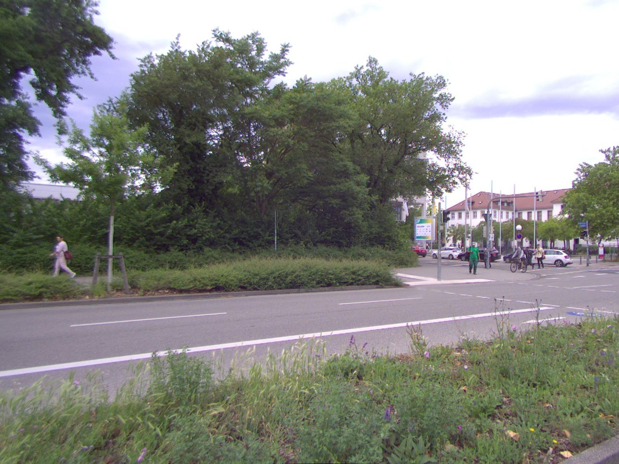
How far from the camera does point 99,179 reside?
10601 millimetres

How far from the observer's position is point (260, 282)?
41.5ft

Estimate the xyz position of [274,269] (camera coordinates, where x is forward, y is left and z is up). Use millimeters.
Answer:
(12897, 1152, -1210)

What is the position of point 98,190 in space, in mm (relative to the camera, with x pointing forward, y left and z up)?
(11098, 5939, 1119)

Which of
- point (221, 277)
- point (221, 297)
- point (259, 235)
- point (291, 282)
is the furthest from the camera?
point (259, 235)

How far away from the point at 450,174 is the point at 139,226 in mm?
24440

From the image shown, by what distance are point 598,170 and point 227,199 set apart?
1456 inches

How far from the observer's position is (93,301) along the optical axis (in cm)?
1010

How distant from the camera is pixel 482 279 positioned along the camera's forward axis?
1658 cm

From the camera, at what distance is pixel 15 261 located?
15.0m

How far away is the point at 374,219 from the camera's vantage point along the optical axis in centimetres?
2542

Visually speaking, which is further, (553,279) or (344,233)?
(344,233)

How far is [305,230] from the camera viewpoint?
851 inches

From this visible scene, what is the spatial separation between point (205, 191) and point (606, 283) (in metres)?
19.5

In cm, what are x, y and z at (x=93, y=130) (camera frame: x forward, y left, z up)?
(1088, 595, 269)

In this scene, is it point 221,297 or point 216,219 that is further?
point 216,219

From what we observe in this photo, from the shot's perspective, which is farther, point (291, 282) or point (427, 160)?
point (427, 160)

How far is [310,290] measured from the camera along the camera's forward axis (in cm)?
1263

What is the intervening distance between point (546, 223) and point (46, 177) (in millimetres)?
61372

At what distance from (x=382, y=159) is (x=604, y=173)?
25824 millimetres

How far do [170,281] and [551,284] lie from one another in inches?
553

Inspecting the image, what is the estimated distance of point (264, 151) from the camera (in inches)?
798

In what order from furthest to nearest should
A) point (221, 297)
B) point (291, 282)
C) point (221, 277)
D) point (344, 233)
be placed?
1. point (344, 233)
2. point (291, 282)
3. point (221, 277)
4. point (221, 297)
